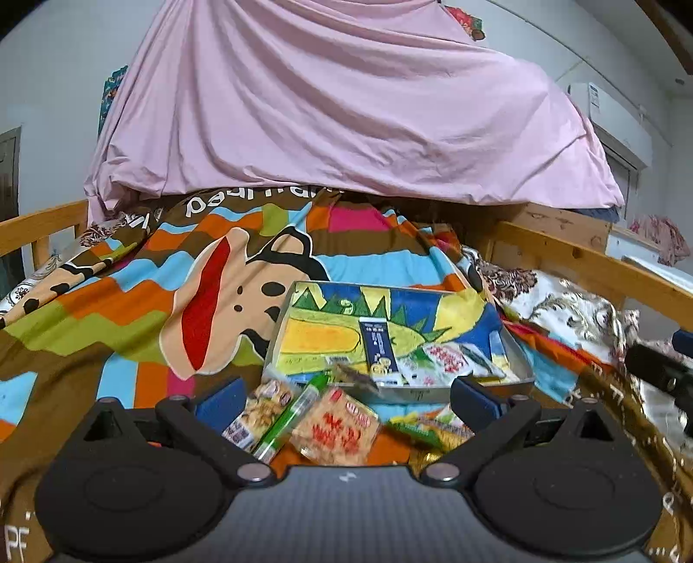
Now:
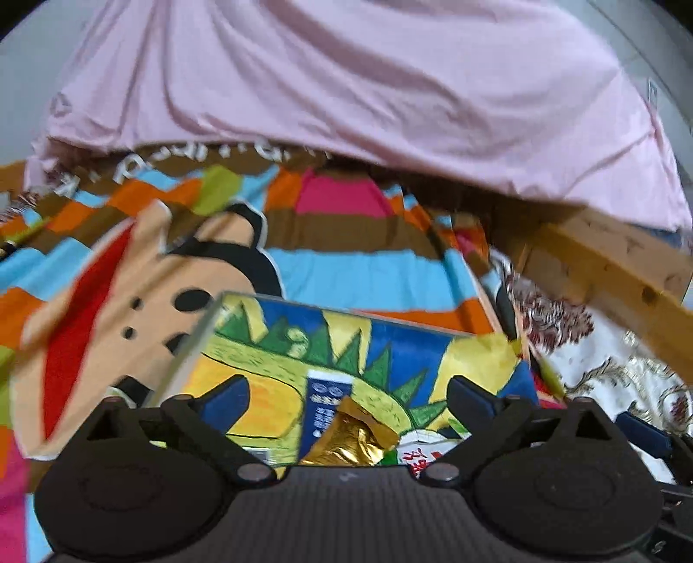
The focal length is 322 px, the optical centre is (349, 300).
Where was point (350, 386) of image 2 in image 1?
[385, 323]
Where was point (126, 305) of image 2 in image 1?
[234, 290]
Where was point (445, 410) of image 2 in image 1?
[444, 333]
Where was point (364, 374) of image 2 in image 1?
[391, 319]
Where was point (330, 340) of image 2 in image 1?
[366, 303]
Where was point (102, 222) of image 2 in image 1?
[198, 242]
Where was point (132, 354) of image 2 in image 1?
[244, 320]
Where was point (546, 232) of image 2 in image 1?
[502, 227]
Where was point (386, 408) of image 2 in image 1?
[408, 334]
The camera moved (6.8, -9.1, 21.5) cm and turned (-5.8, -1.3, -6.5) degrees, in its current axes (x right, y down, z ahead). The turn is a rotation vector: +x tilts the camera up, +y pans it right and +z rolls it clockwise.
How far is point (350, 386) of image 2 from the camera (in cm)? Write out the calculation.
Match in image 1: (385, 323)
Lens distortion: small
With the camera's turn undone = (385, 323) rotated by (5.8, 1.3, 6.5) degrees = (391, 295)
Shift in y = 295 - 386 = -91 px
Pixels from centre = 295 - 300 = -5 px
Depth = (focal length · move down - pixels from centre · move ahead) / shift = (322 · (-9.1) - (-5) · 21.5) / (-91) = (-2930.2 - (-107.5)) / (-91) = -2822.7 / (-91) = 31.0 cm
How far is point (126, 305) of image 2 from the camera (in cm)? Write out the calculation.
Match in image 1: (234, 290)
Lens distortion: too large to triangulate
Depth ≈ 28.5 cm
